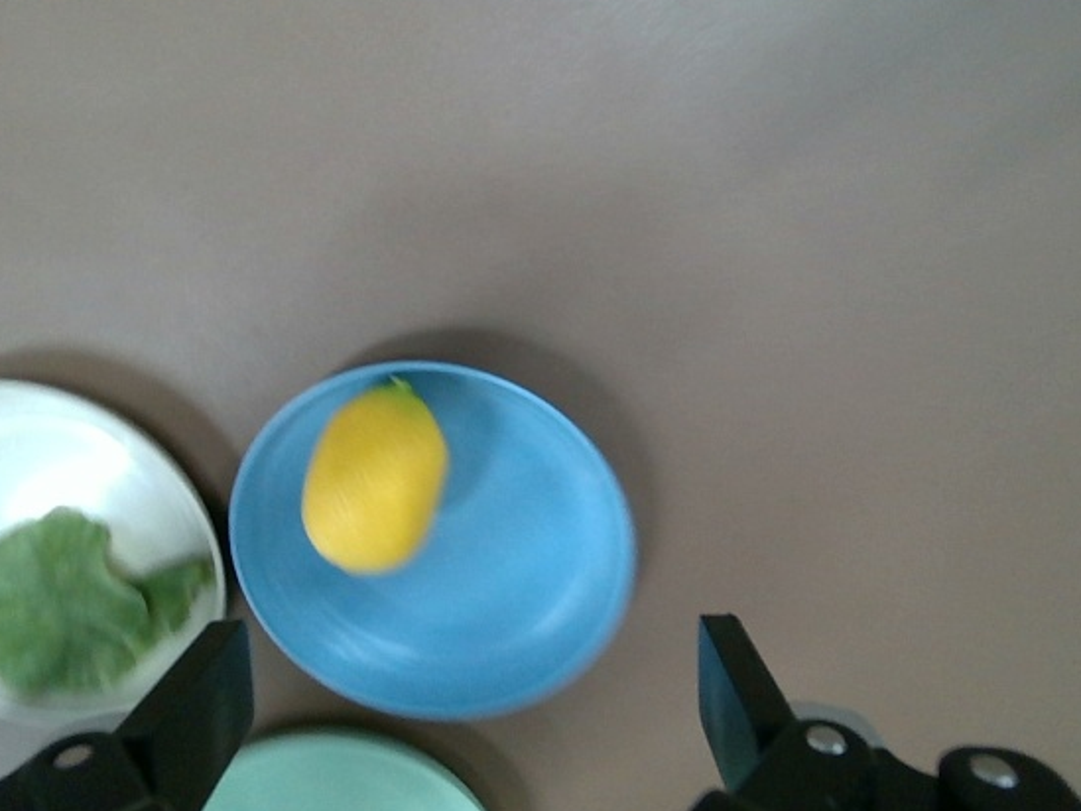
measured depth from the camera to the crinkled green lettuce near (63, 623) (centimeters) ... 41.4
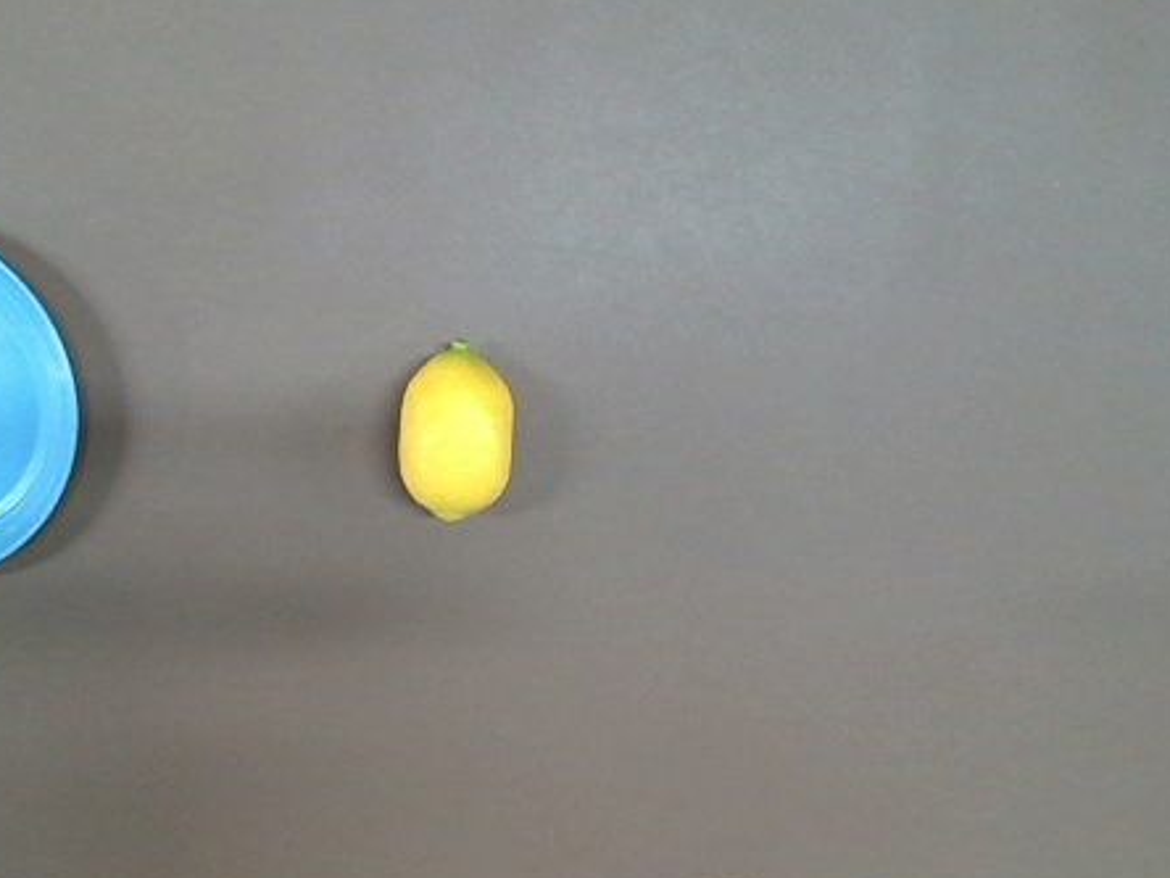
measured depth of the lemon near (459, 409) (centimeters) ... 50.9
